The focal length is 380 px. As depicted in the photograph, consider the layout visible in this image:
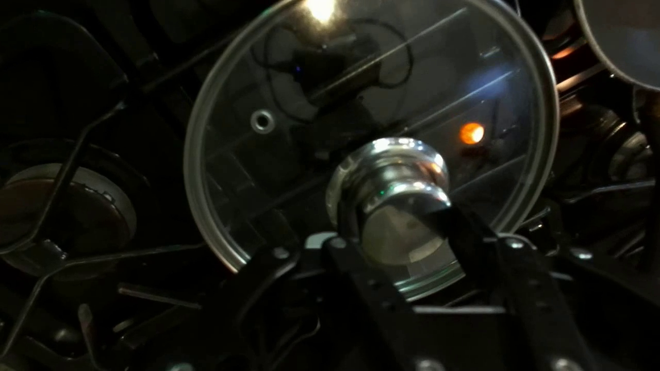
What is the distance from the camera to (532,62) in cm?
18.2

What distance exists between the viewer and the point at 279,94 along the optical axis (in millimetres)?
180

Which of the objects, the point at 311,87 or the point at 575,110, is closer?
the point at 311,87

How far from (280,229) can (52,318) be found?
0.244 metres

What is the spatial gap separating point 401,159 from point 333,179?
0.033m

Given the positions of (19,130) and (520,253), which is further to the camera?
(19,130)

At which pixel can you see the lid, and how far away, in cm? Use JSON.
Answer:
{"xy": [361, 67], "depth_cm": 18.0}

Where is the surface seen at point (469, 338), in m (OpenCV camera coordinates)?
(0.031, 0.035, 0.087)

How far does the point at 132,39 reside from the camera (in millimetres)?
216

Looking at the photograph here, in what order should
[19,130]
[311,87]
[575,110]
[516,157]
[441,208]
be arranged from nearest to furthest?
1. [441,208]
2. [311,87]
3. [516,157]
4. [19,130]
5. [575,110]

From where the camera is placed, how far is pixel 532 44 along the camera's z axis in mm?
176

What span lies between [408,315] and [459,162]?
0.151 m

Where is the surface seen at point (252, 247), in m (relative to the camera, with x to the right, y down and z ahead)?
(-0.046, 0.035, 0.217)

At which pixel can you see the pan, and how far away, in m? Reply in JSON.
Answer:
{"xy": [631, 41], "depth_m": 0.227}

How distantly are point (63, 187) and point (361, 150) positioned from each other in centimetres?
18.3

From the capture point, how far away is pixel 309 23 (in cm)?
16.2

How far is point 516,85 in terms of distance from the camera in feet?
0.631

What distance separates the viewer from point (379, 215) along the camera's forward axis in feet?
0.509

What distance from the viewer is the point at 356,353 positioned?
0.083m
